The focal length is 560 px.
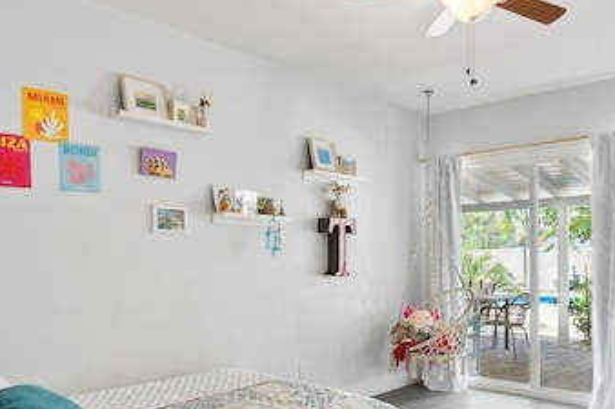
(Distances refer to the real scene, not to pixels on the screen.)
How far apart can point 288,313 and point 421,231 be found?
5.97ft

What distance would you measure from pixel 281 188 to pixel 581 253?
2668 mm

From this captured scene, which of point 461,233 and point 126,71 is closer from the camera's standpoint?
point 126,71

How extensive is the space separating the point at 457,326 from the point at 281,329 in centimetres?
141

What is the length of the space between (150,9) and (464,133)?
305 cm

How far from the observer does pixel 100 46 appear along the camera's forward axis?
346 centimetres

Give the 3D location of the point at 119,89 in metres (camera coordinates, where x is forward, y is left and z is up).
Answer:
(3.51, 1.06, 0.64)

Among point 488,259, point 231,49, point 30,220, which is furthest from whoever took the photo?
point 488,259

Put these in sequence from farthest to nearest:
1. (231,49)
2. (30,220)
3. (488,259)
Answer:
(488,259) → (231,49) → (30,220)

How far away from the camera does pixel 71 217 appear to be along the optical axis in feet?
10.6

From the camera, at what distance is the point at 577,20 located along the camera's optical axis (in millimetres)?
3314

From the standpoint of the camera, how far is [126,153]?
3.50m

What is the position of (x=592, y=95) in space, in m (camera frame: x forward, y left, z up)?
(4.41, -2.35, 0.90)

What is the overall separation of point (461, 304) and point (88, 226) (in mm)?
3325

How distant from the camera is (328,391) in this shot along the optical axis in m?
2.91

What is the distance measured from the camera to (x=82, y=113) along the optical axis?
11.0ft

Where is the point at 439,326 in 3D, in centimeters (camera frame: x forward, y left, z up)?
(442, -110, -101)

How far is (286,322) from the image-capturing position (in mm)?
4203

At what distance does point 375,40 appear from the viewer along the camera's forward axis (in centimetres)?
379

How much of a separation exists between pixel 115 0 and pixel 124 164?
90 cm

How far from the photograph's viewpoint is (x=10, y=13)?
3155mm

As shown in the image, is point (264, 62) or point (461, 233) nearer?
point (264, 62)

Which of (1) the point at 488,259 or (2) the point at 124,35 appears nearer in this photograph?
(2) the point at 124,35
